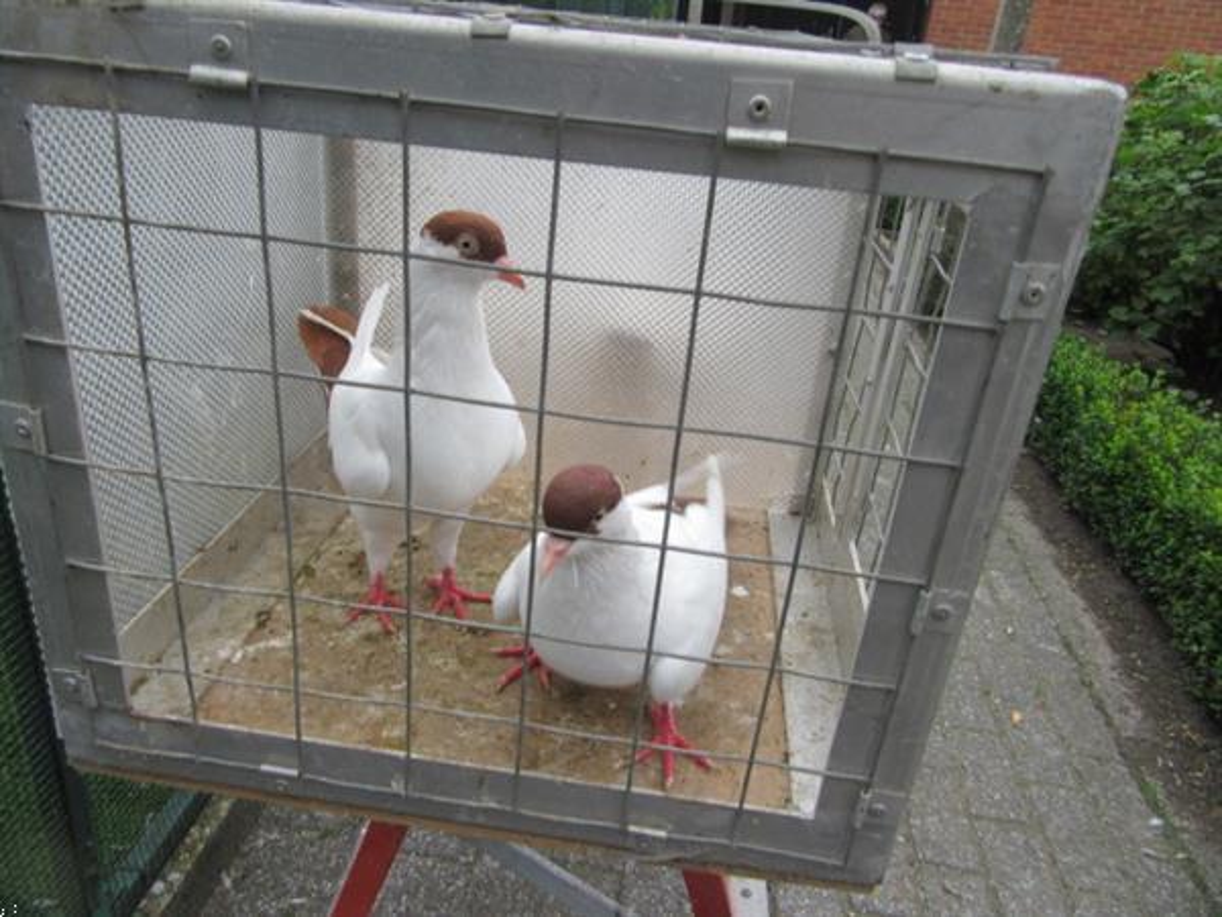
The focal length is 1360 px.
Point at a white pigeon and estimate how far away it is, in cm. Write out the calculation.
Pixel: (434, 422)
Endpoints: (390, 630), (451, 210)
Size in the image = sqrt((451 - 390)^2 + (630 - 210)^2) = 424 px
True size: about 30.0 cm
Distance = focal length * true size / size in the image = 1360 * 30.0 / 424 = 96.2 cm
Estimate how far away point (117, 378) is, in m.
0.860
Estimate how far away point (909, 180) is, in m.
0.667
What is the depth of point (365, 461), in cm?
96.4
